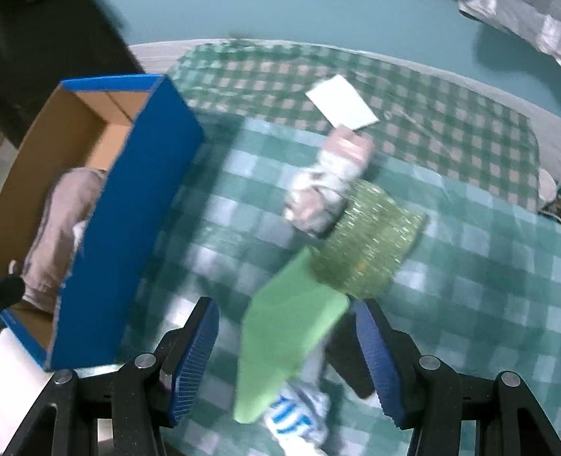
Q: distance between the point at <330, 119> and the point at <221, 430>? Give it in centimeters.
Around 69.9 cm.
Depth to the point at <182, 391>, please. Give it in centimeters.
7.3 cm or so.
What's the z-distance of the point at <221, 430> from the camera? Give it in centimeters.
Approximately 24.6 cm.
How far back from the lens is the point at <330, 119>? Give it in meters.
Its depth is about 0.712 m.
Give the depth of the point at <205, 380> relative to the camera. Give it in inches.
Depth: 10.5 in.
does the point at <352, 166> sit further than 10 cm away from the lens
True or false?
true
